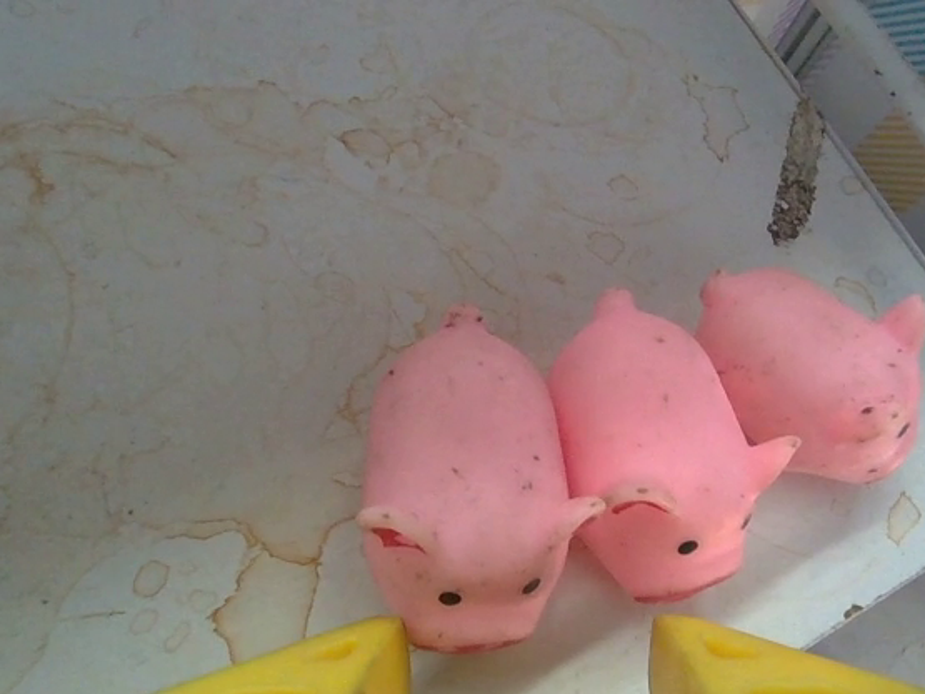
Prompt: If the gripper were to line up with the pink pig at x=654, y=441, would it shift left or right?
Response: right

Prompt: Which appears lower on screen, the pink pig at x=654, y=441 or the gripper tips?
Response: the gripper tips

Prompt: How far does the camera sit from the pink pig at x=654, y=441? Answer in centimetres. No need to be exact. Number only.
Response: 10

